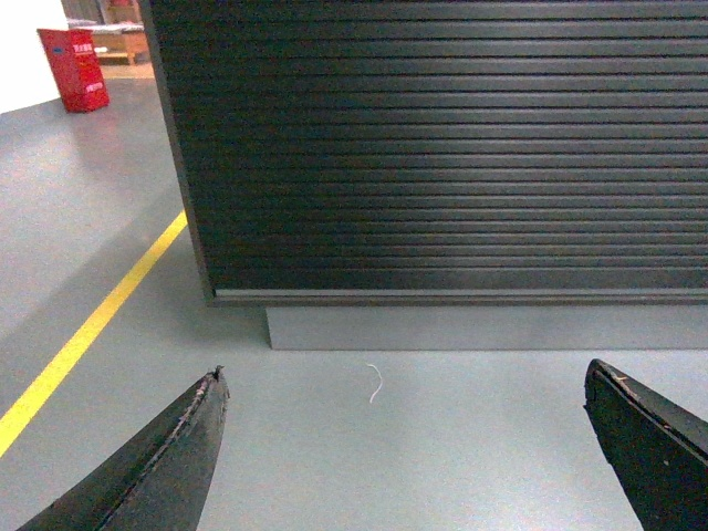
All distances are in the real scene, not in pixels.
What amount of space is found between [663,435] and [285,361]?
0.86 metres

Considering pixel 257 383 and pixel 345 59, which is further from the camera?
pixel 257 383

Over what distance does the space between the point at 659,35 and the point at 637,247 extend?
1.069 ft

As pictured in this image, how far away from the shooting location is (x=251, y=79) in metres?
0.62

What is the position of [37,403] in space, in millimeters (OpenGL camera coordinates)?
(-604, -240, -815)

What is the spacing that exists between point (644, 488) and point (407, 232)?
2.178ft

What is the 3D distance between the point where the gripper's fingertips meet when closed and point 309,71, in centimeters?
60.2

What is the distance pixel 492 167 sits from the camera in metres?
0.68

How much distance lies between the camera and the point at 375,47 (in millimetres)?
598

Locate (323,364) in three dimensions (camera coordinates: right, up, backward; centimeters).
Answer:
(-7.9, -18.2, -89.5)

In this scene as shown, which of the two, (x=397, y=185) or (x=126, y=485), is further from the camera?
(x=397, y=185)

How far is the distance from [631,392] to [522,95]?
2.094 feet

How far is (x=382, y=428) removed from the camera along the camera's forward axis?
0.76m

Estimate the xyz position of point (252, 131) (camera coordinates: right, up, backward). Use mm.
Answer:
(-163, 213, -657)

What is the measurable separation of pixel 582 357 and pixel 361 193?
58.0 centimetres

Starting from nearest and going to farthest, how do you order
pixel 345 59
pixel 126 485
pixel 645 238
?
pixel 126 485, pixel 345 59, pixel 645 238

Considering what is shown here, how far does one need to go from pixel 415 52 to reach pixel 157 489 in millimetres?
636

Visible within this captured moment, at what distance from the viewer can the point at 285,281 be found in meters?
0.79

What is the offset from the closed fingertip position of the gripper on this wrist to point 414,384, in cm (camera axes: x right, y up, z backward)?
(8.9, -18.8, -74.7)

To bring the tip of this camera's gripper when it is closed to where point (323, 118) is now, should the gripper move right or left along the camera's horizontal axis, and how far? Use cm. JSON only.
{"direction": "left", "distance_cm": 6.6}

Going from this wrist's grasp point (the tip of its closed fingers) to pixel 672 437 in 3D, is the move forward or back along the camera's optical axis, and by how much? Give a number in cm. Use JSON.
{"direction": "back", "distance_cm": 2.5}

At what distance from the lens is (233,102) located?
636mm

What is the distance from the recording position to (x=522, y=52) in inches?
23.75

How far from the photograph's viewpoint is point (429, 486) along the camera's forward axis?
67.0cm

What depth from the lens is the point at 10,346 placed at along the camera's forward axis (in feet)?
3.11

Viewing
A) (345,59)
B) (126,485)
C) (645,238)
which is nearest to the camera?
(126,485)
